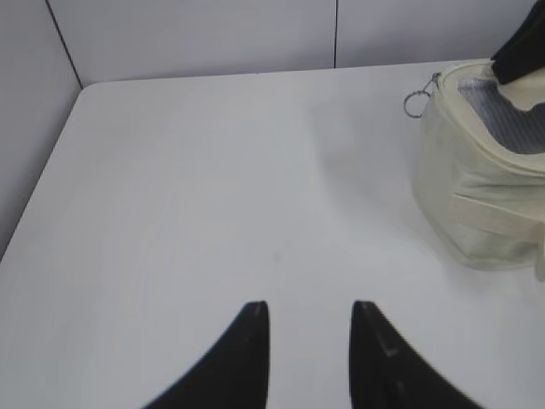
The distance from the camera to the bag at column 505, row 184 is 371 millimetres.
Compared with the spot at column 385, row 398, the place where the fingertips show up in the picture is higher.
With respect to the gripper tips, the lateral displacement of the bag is 162 millimetres to the right.
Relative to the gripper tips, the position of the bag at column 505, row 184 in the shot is higher.
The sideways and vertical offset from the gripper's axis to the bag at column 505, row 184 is 162 millimetres to the right and 39 millimetres down.
